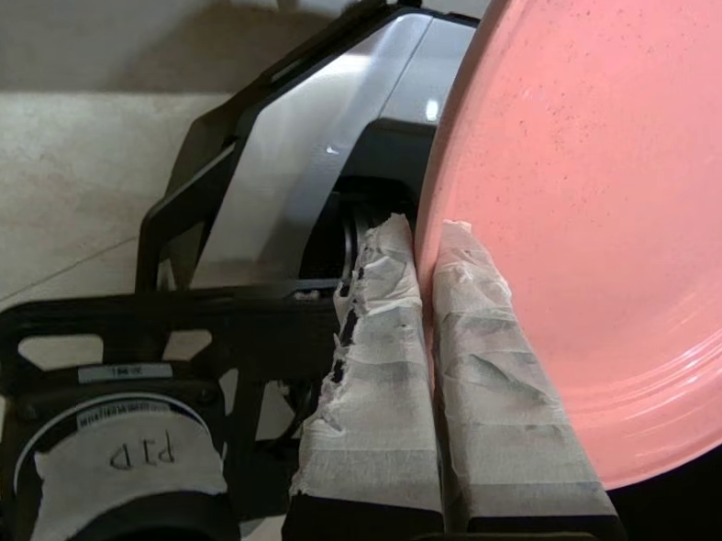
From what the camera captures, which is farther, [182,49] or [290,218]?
[182,49]

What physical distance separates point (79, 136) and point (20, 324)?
0.456 meters

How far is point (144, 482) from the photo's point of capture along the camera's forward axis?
22.0 cm

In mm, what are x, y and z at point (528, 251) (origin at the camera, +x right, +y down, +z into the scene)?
(45, -5, 160)

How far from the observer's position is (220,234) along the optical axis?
516 millimetres

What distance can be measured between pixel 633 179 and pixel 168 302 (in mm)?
211

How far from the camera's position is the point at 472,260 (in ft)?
0.396

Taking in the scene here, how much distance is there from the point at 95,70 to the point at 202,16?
0.410 feet

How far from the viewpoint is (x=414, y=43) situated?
49.0 centimetres

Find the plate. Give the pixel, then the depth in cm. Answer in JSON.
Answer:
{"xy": [681, 168], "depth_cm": 16.8}

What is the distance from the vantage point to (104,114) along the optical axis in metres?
0.646

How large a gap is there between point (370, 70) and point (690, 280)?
35.4 centimetres

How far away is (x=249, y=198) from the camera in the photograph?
0.508 metres

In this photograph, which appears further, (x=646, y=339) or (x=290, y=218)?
(x=290, y=218)

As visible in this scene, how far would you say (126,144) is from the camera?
66.8 cm

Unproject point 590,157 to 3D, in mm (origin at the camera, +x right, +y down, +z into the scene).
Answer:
(59, -29, 153)

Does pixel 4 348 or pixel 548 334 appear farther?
pixel 4 348

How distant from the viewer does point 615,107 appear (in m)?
0.148
